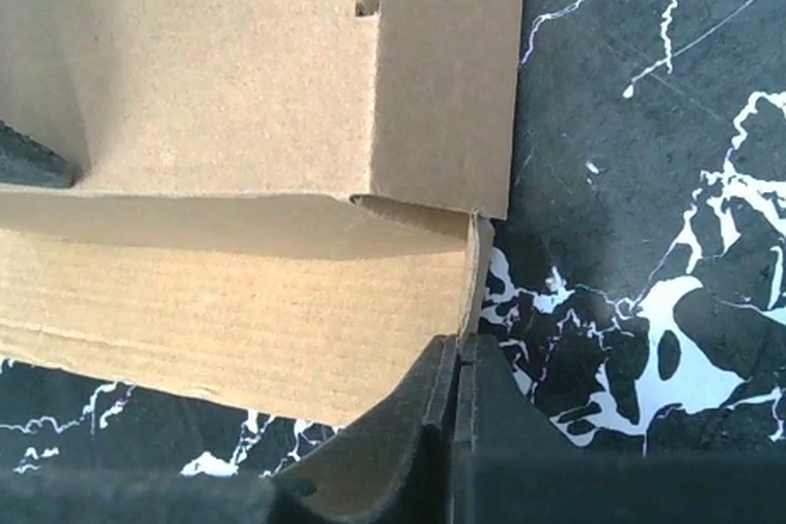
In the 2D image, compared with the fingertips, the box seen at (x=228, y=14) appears higher.
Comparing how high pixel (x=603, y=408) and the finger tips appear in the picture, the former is lower.
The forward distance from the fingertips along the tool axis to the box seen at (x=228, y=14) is 41 mm.
